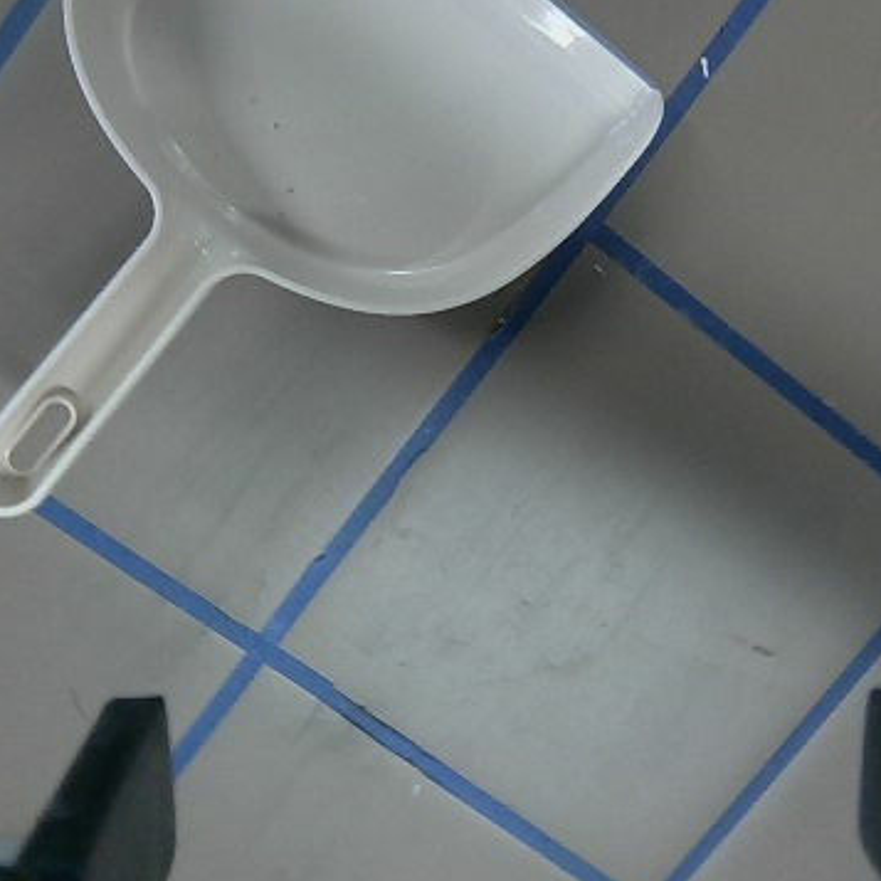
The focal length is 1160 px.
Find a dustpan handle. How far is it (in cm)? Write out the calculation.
Position in the image: (92, 368)
Opposite edges: (54, 345), (120, 401)
Size in pixels = √((120 - 54)² + (401 - 345)²) = 87 px
Real size ≈ 3.3 cm
Depth = focal length × real size / size in pixels = 1160 × 3.3 / 87 = 44.0 cm
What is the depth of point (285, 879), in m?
0.545
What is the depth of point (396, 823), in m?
0.545
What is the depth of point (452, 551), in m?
0.523
